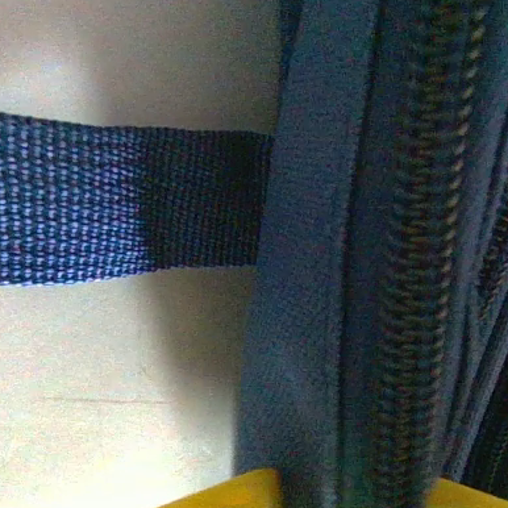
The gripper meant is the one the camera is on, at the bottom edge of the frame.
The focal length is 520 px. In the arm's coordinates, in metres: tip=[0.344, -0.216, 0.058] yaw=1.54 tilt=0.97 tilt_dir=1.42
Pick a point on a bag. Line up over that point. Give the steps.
Bag: pixel (470, 202)
Where the gripper would land: (237, 441)
Error right in the picture ≈ 0.008 m
Error up in the picture ≈ 0.055 m
Picture right, in the arm's axes = (cos(yaw), sin(yaw)) = (cos(1.54), sin(1.54)) = (0.031, 1.000)
Picture up, in the arm's axes = (-sin(yaw), cos(yaw)) = (-1.000, 0.031)
Move = error right · picture right + error up · picture up = 0.008 · (0.031, 1.000) + 0.055 · (-1.000, 0.031) = (-0.055, 0.010) m
New position = tip + move = (0.344, -0.216) + (-0.055, 0.010) = (0.289, -0.206) m
Distance to move = √((-0.055)² + 0.010²) = 0.056 m
Already lined up (within 0.02 m)? 0.056 ≥ 0.02, so no
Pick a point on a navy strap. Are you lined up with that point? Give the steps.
Navy strap: pixel (16, 199)
Where the gripper would land: (237, 441)
Error right in the picture ≈ -0.019 m
Error up in the picture ≈ 0.053 m
Picture right, in the arm's axes = (cos(yaw), sin(yaw)) = (cos(1.54), sin(1.54)) = (0.031, 1.000)
Picture up, in the arm's axes = (-sin(yaw), cos(yaw)) = (-1.000, 0.031)
Move = error right · picture right + error up · picture up = -0.019 · (0.031, 1.000) + 0.053 · (-1.000, 0.031) = (-0.054, -0.017) m
New position = tip + move = (0.344, -0.216) + (-0.054, -0.017) = (0.290, -0.233) m
Distance to move = √((-0.054)² + (-0.017)²) = 0.057 m
Lined up (within 0.02 m)? 0.057 ≥ 0.02, so no
